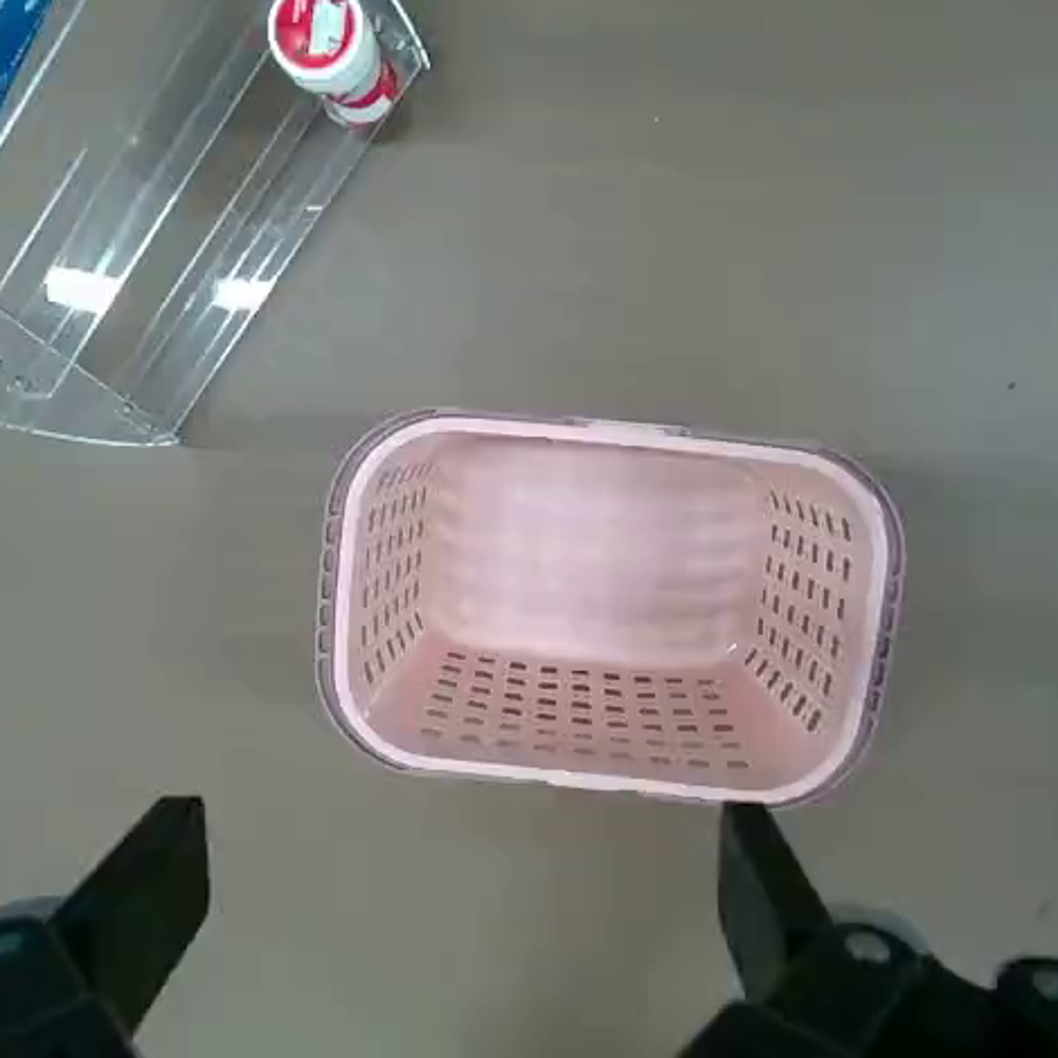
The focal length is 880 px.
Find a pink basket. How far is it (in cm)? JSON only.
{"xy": [579, 602], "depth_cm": 63.0}
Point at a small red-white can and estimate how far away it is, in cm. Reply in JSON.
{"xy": [318, 28], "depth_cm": 46.9}
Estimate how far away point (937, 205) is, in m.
0.580
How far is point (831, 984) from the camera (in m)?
0.089
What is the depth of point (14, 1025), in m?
0.079
